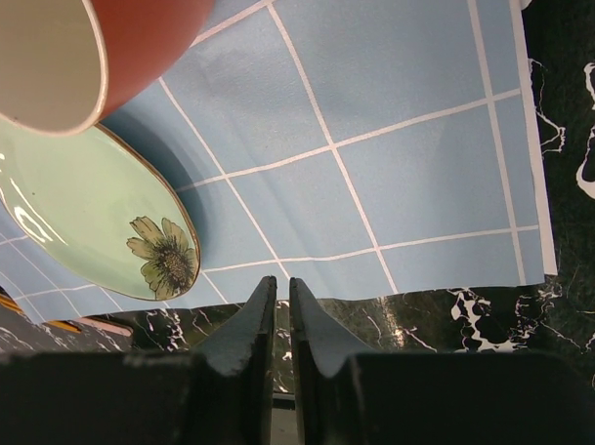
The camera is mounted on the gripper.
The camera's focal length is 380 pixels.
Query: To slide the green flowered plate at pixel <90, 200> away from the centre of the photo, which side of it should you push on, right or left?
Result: Right.
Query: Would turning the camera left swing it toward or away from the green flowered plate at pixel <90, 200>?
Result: Toward.
